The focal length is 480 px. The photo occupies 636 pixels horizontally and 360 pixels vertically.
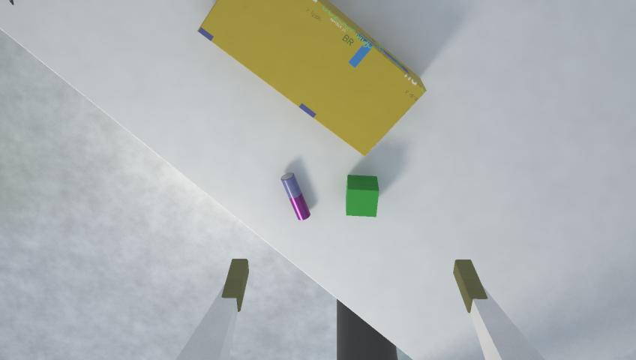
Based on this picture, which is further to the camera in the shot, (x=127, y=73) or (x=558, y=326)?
(x=558, y=326)

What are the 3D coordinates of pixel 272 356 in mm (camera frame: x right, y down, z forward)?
(-141, 547, 1477)

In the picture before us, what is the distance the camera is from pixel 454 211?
1.628 ft

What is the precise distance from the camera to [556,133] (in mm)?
451

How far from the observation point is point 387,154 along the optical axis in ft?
1.534

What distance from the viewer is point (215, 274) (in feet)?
4.360

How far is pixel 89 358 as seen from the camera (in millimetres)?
1512

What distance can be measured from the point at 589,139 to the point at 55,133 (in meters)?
1.123

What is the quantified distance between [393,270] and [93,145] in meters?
0.897

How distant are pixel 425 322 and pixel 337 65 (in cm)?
34.1

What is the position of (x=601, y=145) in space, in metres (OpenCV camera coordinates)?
(0.270, -0.033, 0.455)

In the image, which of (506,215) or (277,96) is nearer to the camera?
(277,96)

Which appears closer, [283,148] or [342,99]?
[342,99]

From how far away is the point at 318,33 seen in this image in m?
0.378

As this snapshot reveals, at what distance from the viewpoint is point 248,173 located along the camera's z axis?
48.4cm

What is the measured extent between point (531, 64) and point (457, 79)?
64mm

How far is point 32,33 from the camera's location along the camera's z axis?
16.69 inches

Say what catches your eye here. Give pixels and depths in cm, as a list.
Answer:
- box (318, 64): 39.0 cm
- battery (295, 196): 47.8 cm
- cube (361, 196): 45.7 cm
